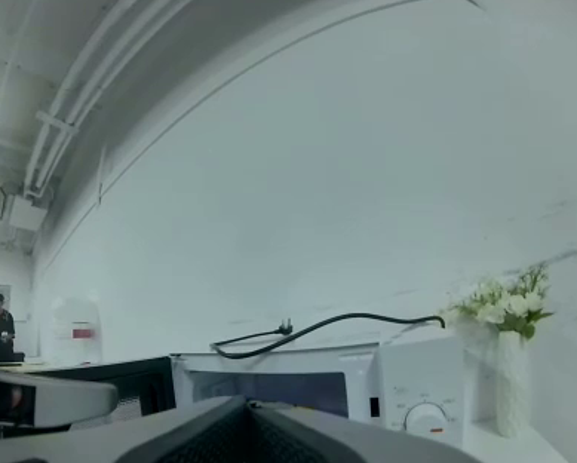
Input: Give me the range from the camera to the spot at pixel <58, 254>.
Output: 1.89 m
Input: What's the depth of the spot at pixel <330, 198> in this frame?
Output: 0.67 m
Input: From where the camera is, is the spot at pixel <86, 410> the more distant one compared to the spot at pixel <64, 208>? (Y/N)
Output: N
